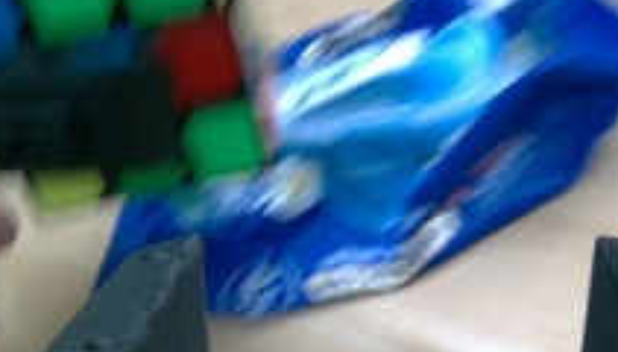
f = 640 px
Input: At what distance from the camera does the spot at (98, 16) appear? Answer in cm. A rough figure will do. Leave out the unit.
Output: 12
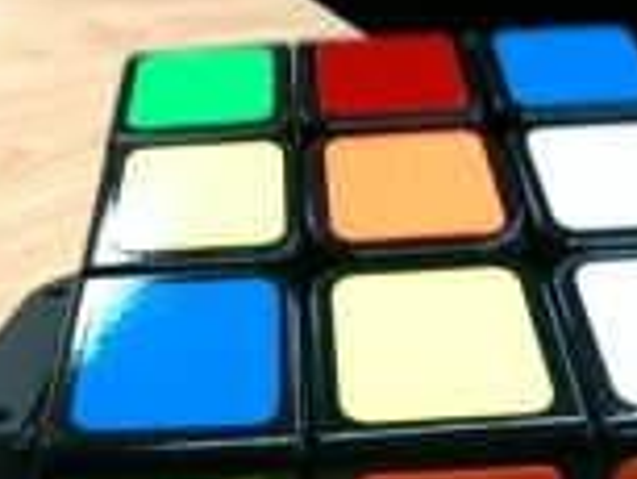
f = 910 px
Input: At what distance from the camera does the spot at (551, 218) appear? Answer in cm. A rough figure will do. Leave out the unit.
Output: 8
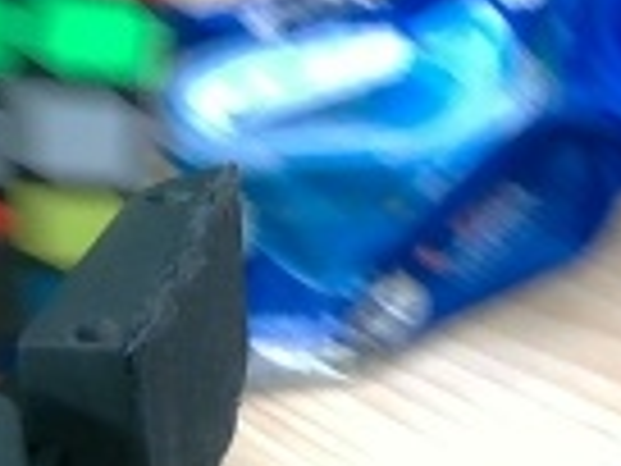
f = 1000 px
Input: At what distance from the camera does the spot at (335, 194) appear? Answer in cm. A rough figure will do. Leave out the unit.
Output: 27
